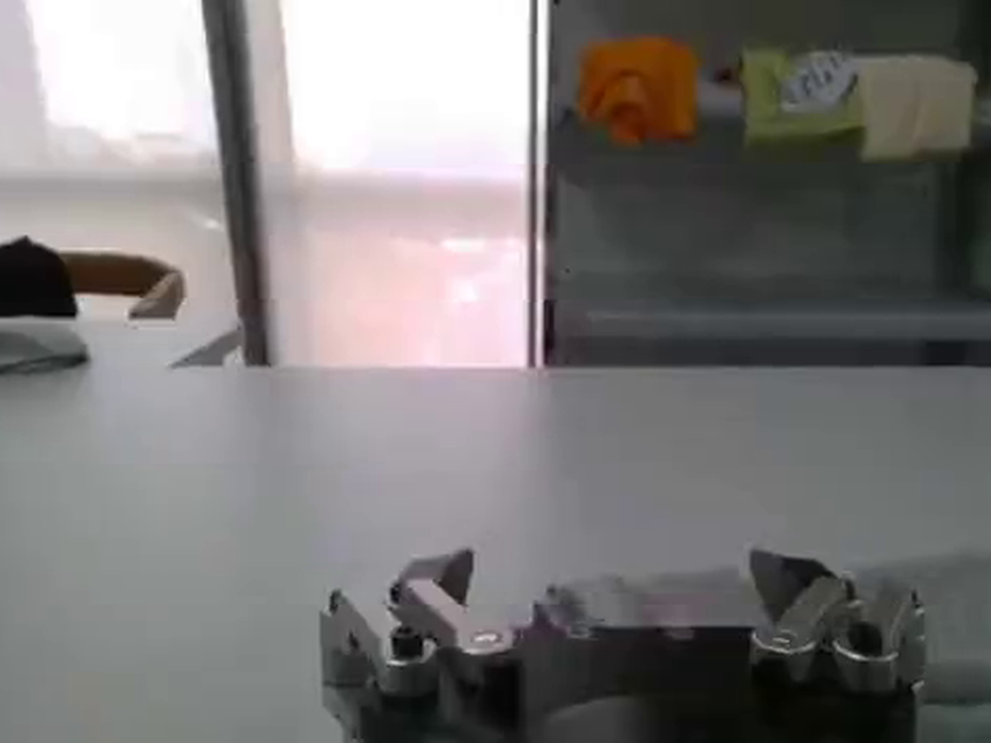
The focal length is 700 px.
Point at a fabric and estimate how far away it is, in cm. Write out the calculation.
Location: (639, 74)
Edges: (580, 92), (696, 92)
Size in pixels = 696 − 580 = 116 px
Actual size ≈ 17.9 cm
Distance from the camera = focal length × actual size / size in pixels = 700 × 17.9 / 116 = 108.0 cm
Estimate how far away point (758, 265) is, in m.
1.547
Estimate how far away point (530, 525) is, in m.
0.355
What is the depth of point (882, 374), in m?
0.644
